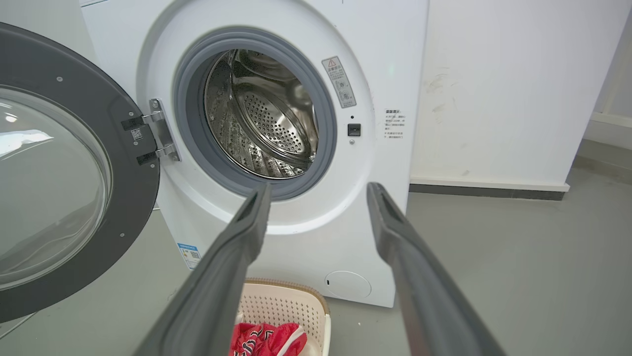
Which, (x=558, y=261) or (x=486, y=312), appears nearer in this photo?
(x=486, y=312)

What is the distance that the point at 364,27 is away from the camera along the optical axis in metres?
0.33

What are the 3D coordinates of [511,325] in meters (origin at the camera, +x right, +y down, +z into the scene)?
(0.482, 0.363, 0.567)

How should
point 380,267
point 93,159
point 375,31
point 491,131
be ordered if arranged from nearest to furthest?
point 375,31
point 93,159
point 380,267
point 491,131

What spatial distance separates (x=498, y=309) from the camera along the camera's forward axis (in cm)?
60.7

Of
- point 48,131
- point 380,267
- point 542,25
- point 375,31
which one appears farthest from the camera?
point 542,25

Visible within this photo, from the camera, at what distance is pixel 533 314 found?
22.96 inches

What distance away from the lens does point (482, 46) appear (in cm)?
76.9

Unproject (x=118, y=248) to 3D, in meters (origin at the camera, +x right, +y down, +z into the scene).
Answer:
(-0.398, 0.148, 0.490)

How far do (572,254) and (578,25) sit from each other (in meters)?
0.70

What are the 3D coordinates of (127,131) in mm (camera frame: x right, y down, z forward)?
(-358, -86, 464)

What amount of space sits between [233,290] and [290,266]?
22.97 inches

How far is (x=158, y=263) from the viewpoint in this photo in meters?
0.85

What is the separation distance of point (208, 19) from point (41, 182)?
38.1 cm

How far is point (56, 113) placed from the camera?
37.4 centimetres

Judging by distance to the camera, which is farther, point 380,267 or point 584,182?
point 584,182

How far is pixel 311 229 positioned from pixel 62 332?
77.9 cm

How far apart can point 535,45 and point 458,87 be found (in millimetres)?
244

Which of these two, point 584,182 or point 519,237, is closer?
point 519,237

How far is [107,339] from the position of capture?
0.62 m

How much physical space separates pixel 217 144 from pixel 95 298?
0.66m

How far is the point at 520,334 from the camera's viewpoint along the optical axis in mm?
547

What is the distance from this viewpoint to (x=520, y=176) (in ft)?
3.08
